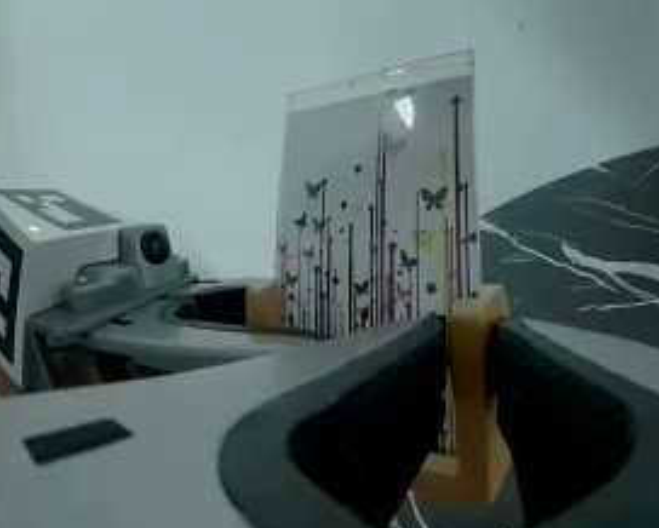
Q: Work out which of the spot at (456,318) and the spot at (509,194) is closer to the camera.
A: the spot at (456,318)
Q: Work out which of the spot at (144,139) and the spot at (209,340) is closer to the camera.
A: the spot at (209,340)
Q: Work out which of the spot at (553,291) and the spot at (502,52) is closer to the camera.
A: the spot at (553,291)
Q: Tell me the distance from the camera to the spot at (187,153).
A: approximately 34.0 inches
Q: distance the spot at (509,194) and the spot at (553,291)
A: approximately 9.3 inches
